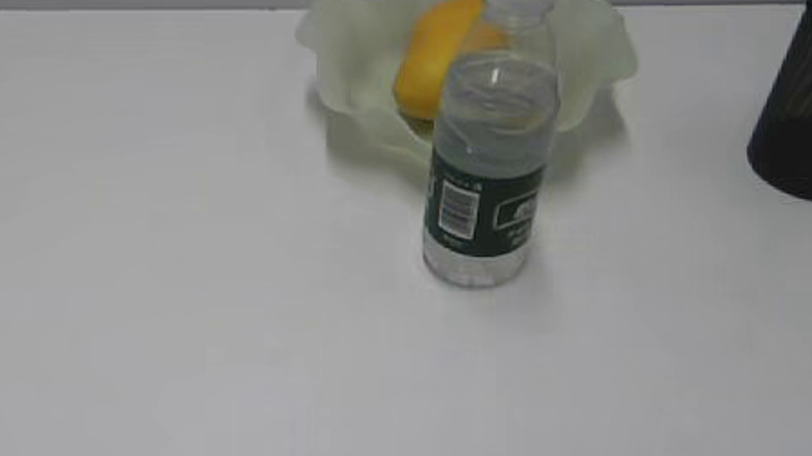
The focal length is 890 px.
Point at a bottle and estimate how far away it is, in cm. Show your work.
Location: (500, 98)
Endpoints: (441, 103), (555, 126)
Apparent size = √((555 - 441)² + (126 - 103)²) = 116 px
Actual size ≈ 5.4 cm
Distance = focal length · actual size / apparent size = 890 · 5.4 / 116 = 41.4 cm
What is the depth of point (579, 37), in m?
0.586
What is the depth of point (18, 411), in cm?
43.5
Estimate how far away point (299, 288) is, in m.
0.490
